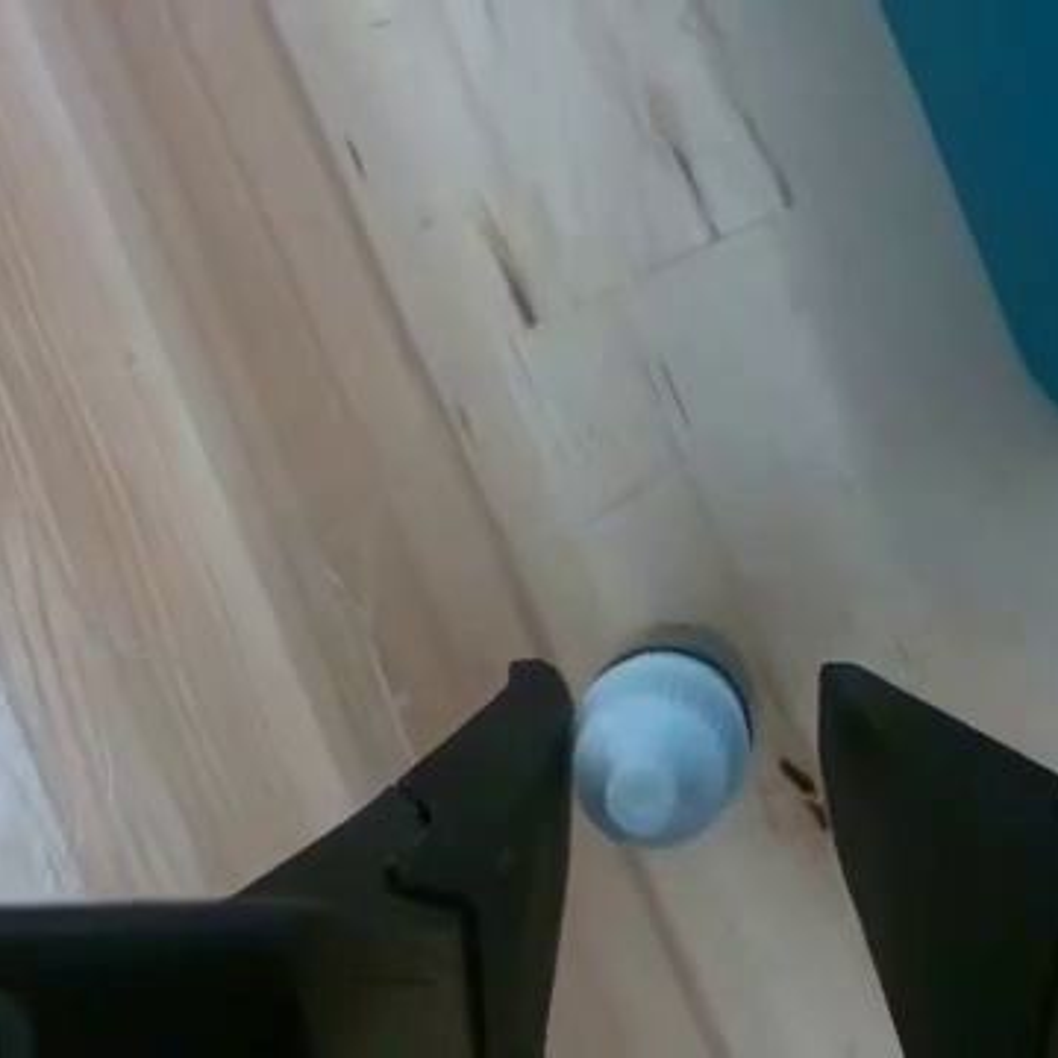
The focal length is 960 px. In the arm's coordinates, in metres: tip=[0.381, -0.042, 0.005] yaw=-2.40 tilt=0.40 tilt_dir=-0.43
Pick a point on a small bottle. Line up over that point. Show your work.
Small bottle: pixel (665, 718)
Spot straight below the gripper: (698, 698)
Error right in the image ≈ -0.001 m
Error up in the image ≈ 0.001 m
Image right, in the arm's axes = (cos(yaw), sin(yaw)) = (cos(-2.40), sin(-2.40)) = (-0.737, -0.675)
Image up, in the arm's axes = (-sin(yaw), cos(yaw)) = (0.675, -0.737)
Move = error right × image right + error up × image up = -0.001 × (-0.737, -0.675) + 0.001 × (0.675, -0.737) = (0.001, 0.000) m
Target = tip + move = (0.381, -0.042) + (0.001, 0.000) = (0.382, -0.042) m
Distance to move = √(0.001² + 0.000²) = 0.001 m
Lined up before moving (within 0.02 m)? 0.001 < 0.02, so yes
